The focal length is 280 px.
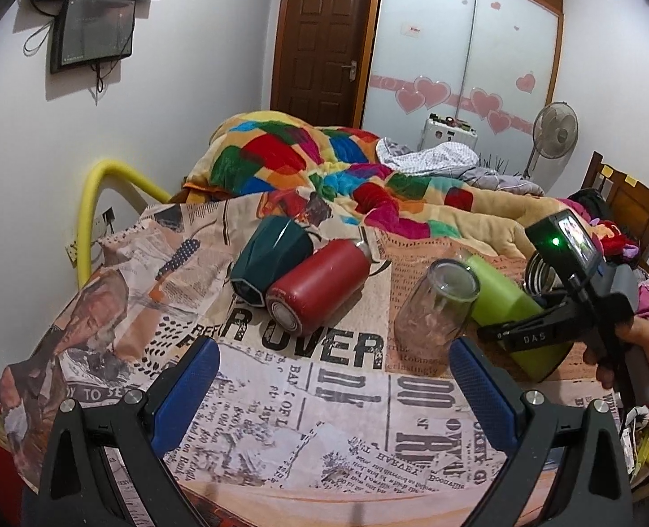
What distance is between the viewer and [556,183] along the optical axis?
1439mm

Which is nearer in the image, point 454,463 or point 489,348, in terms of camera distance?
point 454,463

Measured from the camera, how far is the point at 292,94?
7.778ft

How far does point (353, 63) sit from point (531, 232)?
8.722 feet

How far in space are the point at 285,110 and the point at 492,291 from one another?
9.198 ft

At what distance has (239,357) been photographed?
0.246m

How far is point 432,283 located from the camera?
0.738ft

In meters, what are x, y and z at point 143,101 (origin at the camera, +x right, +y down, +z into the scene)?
(-0.902, -0.792, 0.961)

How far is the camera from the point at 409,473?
0.167 m

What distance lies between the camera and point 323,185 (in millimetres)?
756

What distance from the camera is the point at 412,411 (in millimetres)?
212

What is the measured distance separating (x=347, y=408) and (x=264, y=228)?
0.203 metres

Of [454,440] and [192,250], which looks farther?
[192,250]

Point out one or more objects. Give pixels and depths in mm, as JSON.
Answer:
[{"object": "red bottle", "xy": [315, 285], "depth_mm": 257}, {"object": "dark green cup", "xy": [270, 258], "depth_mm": 275}, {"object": "colourful blanket", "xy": [333, 168], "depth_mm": 860}, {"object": "newspaper-print cloth", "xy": [333, 402], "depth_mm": 219}]

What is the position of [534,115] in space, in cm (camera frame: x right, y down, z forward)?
(169.3, -120.1, 149.7)

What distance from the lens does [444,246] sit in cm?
51.7

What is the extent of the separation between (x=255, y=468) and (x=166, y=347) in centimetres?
23.6

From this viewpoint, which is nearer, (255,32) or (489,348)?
(489,348)
